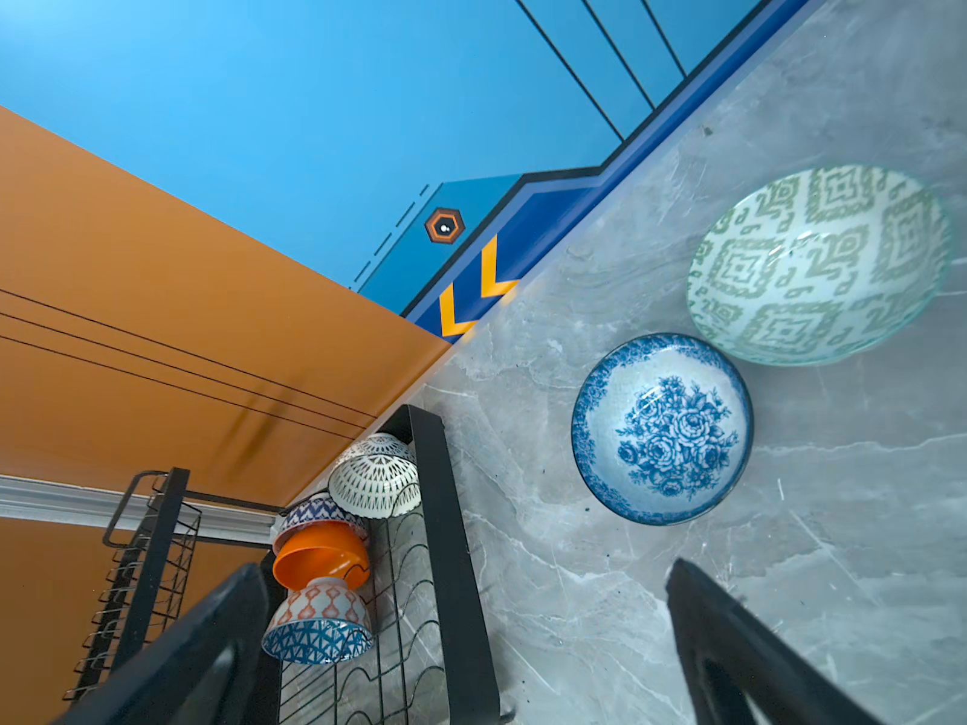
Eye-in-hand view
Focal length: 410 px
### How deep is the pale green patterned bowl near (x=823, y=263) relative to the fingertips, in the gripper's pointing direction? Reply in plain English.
Along where the gripper points, the separation between its tips and the pale green patterned bowl near (x=823, y=263) is 0.194 meters.

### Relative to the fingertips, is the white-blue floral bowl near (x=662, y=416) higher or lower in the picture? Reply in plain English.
In the picture, the white-blue floral bowl near (x=662, y=416) appears higher than the fingertips.

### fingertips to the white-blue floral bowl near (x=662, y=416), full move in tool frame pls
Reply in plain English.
In the gripper frame, the offset from the fingertips to the white-blue floral bowl near (x=662, y=416) is 0.153 meters right, 0.093 meters down and 0.192 meters forward.

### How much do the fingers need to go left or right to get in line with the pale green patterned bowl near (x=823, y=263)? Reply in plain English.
I need to move sideways to line up with the pale green patterned bowl near (x=823, y=263), and the move is 0.235 meters right.

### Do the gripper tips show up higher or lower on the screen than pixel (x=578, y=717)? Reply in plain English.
The gripper tips are higher in the photo.

